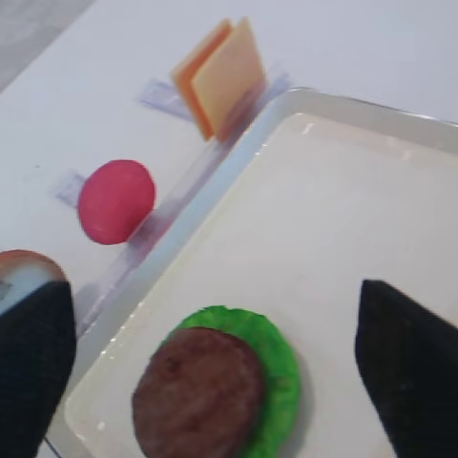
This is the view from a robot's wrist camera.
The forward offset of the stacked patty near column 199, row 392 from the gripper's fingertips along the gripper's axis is 14 cm.
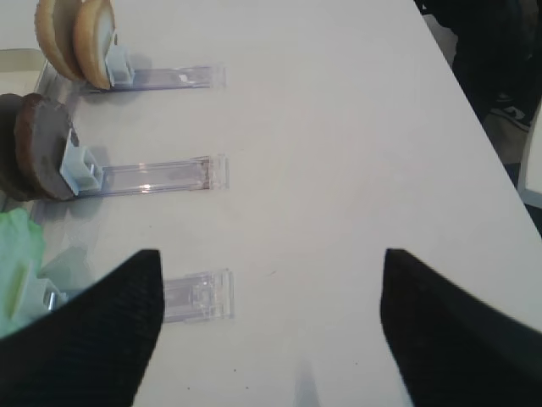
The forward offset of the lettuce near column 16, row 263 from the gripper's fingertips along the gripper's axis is 15 cm.
